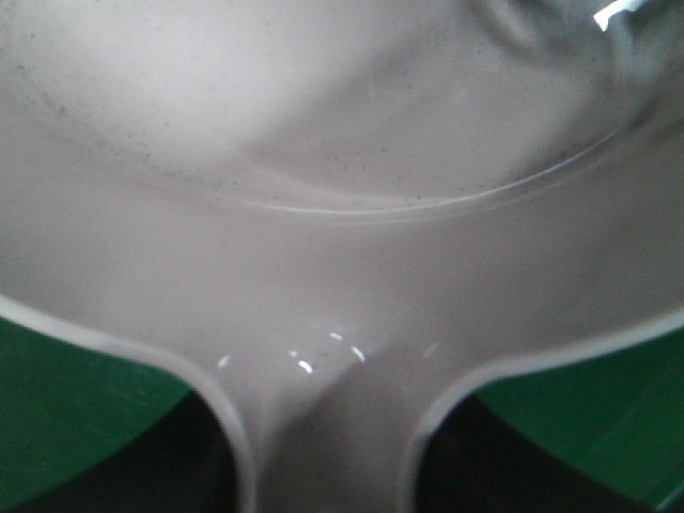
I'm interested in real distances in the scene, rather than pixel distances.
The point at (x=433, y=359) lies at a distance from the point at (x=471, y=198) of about 5.9 centimeters.
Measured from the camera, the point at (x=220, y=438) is 7.8 centimeters away.
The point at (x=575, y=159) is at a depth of 14.5 centimeters.
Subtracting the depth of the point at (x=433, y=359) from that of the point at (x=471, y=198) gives 4.3 centimeters.
